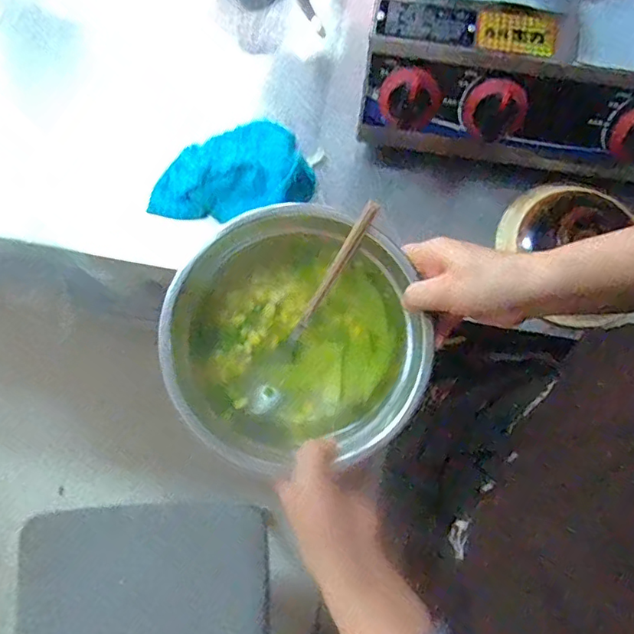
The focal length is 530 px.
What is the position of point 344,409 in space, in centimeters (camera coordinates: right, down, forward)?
(2.4, 8.0, 46.0)

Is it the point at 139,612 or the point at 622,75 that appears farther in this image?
the point at 139,612

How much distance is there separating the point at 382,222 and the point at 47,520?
2.375ft

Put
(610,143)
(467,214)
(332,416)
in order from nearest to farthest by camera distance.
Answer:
(332,416) < (610,143) < (467,214)

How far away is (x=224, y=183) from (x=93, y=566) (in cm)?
68.8

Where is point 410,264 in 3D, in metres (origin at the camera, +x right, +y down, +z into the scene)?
(0.075, -0.042, 0.425)

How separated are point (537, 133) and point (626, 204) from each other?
124mm

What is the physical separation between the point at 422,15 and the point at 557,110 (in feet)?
0.50

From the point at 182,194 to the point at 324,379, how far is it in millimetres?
256

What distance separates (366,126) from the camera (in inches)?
21.17

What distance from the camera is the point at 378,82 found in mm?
501

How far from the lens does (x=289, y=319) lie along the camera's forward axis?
1.520 ft

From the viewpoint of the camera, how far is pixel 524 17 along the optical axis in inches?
18.92

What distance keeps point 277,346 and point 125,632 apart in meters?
0.67

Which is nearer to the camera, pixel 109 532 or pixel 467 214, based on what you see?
pixel 467 214

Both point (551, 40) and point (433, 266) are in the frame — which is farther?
point (551, 40)

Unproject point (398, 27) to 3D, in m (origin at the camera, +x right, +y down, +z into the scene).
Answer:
(0.074, -0.264, 0.482)

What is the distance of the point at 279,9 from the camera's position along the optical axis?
0.65 metres

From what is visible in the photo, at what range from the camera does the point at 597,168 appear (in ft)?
1.74

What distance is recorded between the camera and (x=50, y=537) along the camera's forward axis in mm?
861

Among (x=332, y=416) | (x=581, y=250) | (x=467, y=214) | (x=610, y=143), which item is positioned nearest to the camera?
(x=581, y=250)

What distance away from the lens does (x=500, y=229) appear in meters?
0.61

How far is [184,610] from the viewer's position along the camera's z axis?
87.2 cm
